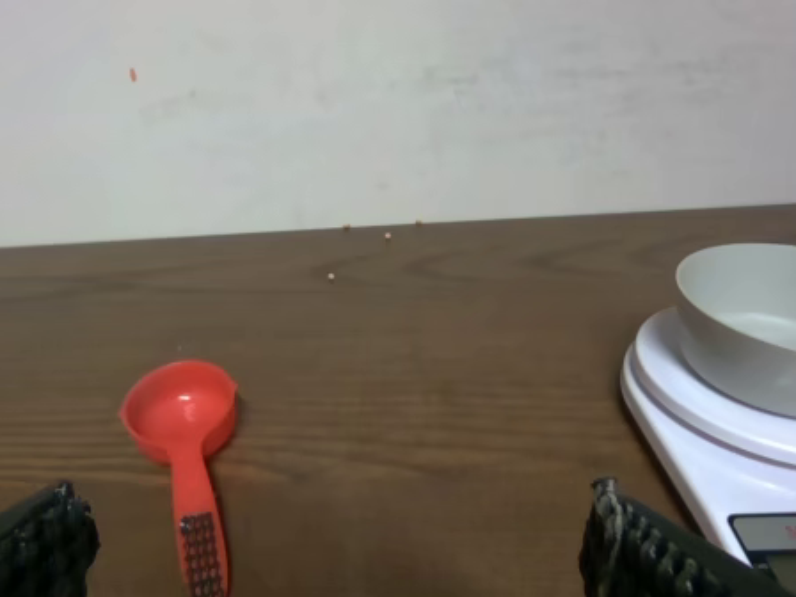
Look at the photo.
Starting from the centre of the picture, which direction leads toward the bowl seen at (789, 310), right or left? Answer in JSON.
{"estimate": "right"}
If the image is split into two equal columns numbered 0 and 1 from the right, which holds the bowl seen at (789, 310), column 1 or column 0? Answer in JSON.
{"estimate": "column 0"}
